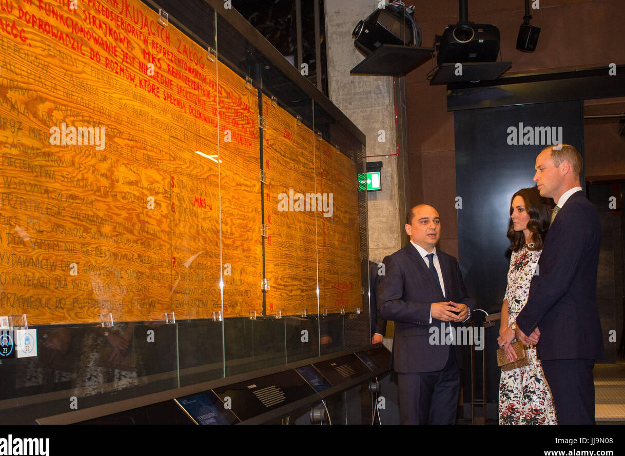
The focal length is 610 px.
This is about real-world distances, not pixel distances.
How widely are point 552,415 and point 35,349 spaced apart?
272 centimetres

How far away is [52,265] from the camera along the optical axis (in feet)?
4.77

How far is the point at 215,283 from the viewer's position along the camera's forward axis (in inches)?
90.1

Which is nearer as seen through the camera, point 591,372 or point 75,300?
point 75,300

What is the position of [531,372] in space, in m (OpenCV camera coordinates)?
(1.18, 0.78, 3.30)

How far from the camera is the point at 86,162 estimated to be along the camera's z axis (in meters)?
1.61

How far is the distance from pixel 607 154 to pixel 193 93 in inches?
289

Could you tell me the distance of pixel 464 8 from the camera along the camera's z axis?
17.9 feet

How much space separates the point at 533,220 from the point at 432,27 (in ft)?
11.9

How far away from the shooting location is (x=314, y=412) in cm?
289

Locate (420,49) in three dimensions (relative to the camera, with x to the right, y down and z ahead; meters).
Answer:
(0.86, -1.43, 4.87)

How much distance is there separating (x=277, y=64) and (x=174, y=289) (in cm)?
160

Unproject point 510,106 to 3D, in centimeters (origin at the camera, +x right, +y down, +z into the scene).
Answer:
(202, -124, 621)

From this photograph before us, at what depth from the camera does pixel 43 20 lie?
4.87 feet

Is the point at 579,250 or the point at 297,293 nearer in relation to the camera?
the point at 579,250

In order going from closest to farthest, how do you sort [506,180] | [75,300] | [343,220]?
[75,300]
[343,220]
[506,180]

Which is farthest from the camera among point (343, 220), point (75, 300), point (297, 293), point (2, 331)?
point (343, 220)

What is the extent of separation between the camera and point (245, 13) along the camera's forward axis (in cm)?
627

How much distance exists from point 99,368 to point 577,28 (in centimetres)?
607

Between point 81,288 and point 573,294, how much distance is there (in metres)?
1.97

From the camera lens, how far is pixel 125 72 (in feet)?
6.05

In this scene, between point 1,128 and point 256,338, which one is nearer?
point 1,128

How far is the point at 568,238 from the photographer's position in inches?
99.6
